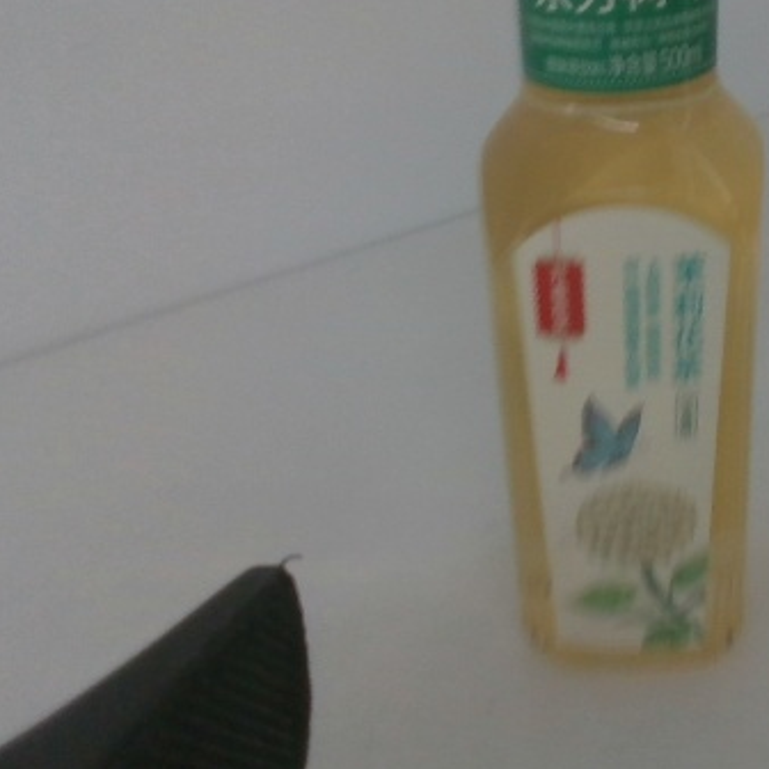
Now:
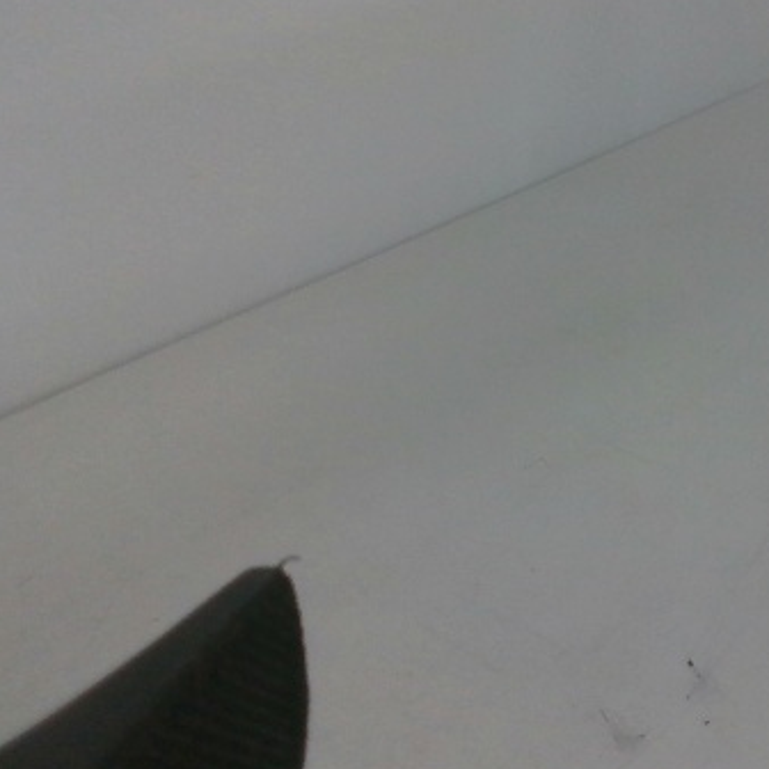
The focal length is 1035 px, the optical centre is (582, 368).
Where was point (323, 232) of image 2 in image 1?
[222, 201]
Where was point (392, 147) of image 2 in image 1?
[327, 76]
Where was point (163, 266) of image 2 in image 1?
out of view
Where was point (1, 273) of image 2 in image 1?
out of view
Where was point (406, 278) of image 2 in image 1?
[351, 281]
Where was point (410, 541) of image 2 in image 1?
hidden
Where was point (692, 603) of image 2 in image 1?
out of view
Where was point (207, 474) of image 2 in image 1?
out of view
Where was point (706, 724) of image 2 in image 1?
out of view
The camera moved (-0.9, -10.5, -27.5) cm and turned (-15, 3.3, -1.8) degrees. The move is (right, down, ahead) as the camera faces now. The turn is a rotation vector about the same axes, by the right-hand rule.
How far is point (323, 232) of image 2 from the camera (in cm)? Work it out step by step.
Same point in image 1: (222, 201)
Lens distortion: small
Without the rotation = (222, 201) rotated by (15, -3.3, 1.8) degrees = (130, -118)
Parallax in y = -118 - 232 = -350 px
Pixels from centre = -118 - 368 = -486 px
Depth = (focal length · move down - pixels from centre · move ahead) / parallax = (1035 · (-10.5) - (-486) · (-27.5)) / (-350) = (-10867.5 - 13365) / (-350) = -24232.5 / (-350) = 69.2 cm
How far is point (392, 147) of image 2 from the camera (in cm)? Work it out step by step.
Same point in image 1: (327, 76)
Lens distortion: small
Without the rotation = (327, 76) rotated by (15, -3.3, 1.8) degrees = (242, -267)
Parallax in y = -267 - 147 = -414 px
Pixels from centre = -267 - 368 = -635 px
Depth = (focal length · move down - pixels from centre · move ahead) / parallax = (1035 · (-10.5) - (-635) · (-27.5)) / (-414) = (-10867.5 - 17462.5) / (-414) = -28330 / (-414) = 68.4 cm
